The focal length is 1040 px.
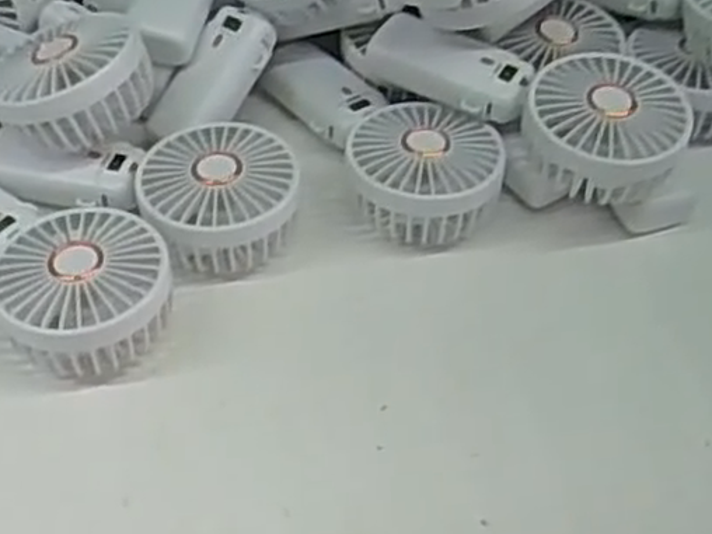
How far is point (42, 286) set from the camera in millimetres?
498

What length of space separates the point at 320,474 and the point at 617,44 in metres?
0.355

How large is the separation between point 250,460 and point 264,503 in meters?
0.024

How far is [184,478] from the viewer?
47.6 cm

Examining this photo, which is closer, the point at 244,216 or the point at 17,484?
the point at 17,484

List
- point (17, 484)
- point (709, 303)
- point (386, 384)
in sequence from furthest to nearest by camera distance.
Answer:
1. point (709, 303)
2. point (386, 384)
3. point (17, 484)

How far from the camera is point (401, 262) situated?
0.581 meters

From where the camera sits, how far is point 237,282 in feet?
1.828

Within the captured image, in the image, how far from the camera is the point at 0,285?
0.500 meters

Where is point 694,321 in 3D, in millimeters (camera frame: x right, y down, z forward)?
(188, 30, 584)

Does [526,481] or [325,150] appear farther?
[325,150]

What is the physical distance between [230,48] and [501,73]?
15.8cm

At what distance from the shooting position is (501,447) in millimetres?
501

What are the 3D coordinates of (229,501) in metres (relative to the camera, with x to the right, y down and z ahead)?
(-0.058, 0.107, 0.470)

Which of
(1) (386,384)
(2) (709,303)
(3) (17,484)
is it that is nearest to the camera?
(3) (17,484)

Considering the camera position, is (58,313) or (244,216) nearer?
(58,313)

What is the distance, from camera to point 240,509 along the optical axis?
1.533 ft

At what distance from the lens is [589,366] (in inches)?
22.21

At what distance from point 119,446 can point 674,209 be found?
33.7cm

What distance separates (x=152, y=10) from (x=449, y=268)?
22.7 cm

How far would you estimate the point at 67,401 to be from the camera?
50.2cm

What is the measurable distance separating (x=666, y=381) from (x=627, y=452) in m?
0.060

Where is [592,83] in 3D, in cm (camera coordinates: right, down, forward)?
(12.9, -10.1, 58.0)
